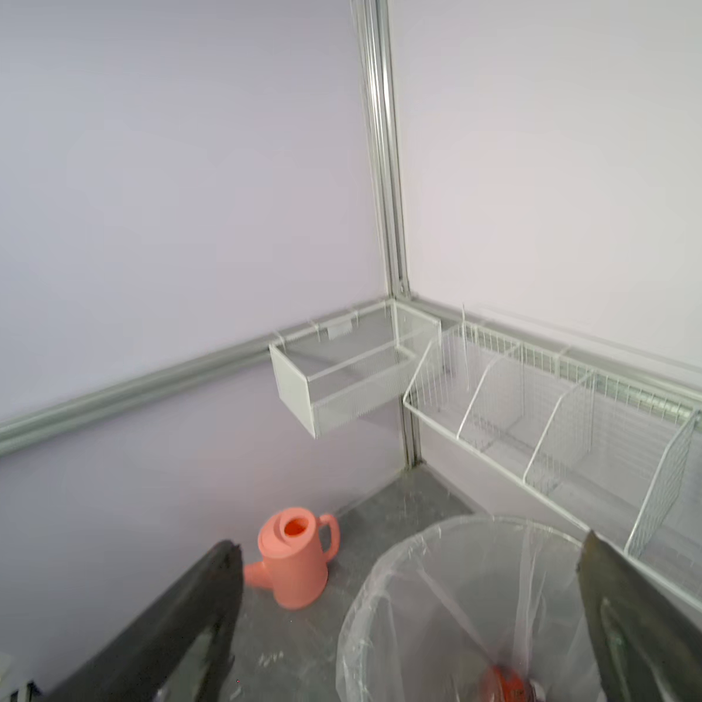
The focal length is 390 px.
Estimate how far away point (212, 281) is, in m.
0.61
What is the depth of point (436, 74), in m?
0.59
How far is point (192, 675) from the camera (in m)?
0.08
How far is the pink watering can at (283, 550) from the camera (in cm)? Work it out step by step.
Real span: about 12.8 cm
Edge pixels: (258, 540), (327, 570)
Apparent span = sqrt((327 - 258)^2 + (570 - 540)^2) = 75 px
Distance from the camera = focal length * real span / apparent span = 390 * 12.8 / 75 = 66.6 cm
